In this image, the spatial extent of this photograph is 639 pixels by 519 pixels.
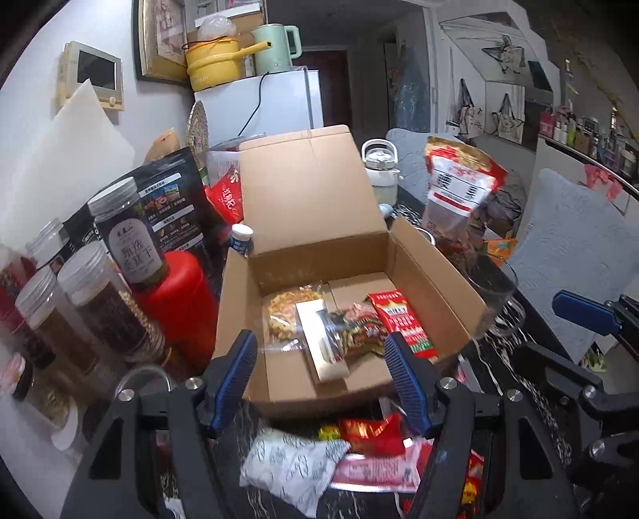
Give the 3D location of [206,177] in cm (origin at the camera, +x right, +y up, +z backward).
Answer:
(-29.1, 24.2, -56.1)

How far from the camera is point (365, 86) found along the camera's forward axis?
8.702 feet

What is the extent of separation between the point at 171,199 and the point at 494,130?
101.55 inches

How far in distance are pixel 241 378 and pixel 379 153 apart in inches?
24.91

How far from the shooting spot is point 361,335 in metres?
0.297

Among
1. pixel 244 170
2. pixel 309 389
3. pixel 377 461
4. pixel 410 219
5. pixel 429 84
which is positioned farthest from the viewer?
pixel 429 84

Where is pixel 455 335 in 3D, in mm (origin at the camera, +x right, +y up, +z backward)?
(160, -76, -248)

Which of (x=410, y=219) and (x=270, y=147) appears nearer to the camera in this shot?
(x=270, y=147)

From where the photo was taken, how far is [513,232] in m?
1.457

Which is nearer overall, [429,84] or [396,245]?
[396,245]

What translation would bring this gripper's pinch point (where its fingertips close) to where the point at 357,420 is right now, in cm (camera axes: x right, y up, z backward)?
(4.1, -12.2, -8.9)

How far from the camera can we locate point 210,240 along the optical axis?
367mm

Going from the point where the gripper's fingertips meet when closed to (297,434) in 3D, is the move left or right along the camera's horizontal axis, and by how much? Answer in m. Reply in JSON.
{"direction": "left", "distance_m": 0.024}

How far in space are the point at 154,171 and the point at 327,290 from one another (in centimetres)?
33.6

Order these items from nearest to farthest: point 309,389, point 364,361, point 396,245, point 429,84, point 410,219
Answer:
1. point 309,389
2. point 364,361
3. point 396,245
4. point 410,219
5. point 429,84

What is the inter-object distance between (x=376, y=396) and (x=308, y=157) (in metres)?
0.402

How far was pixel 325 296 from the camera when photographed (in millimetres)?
405

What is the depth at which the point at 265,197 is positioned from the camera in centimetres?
39.7

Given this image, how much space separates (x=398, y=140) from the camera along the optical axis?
80.3 cm

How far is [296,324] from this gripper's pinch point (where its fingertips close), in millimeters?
210

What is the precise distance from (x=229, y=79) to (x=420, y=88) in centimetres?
163.0

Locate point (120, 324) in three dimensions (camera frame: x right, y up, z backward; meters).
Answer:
(-0.185, -0.051, -0.170)

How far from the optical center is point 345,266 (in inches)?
16.57

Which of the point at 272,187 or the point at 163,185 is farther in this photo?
the point at 272,187

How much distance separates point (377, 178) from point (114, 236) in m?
0.579

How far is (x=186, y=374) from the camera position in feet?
0.855

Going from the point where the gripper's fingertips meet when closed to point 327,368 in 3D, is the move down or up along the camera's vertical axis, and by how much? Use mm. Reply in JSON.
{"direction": "down", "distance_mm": 76}
